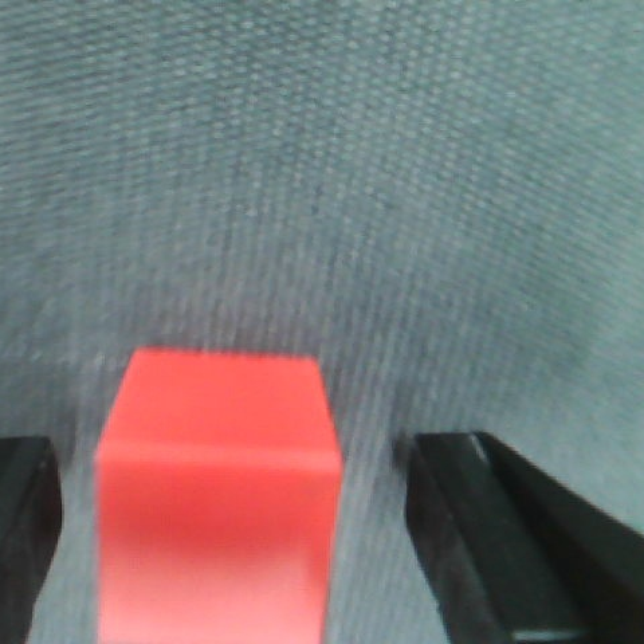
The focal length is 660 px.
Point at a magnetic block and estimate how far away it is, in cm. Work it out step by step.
Location: (216, 495)
Edge pixels: (97, 495), (338, 495)
Apparent size = 338 - 97 = 241 px
Physical size ≈ 3.3 cm
Depth = focal length · physical size / apparent size = 660 · 3.3 / 241 = 9.0 cm
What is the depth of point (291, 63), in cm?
9.8
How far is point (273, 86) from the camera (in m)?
0.099
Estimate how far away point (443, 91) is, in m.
0.098
